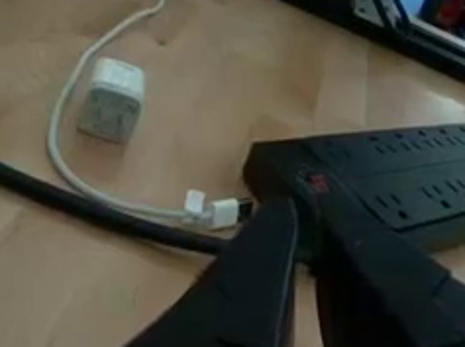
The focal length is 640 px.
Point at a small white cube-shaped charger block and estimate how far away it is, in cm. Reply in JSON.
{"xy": [118, 83], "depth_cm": 35.8}
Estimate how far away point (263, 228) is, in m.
0.09
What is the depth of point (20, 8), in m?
0.46
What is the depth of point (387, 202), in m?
0.37
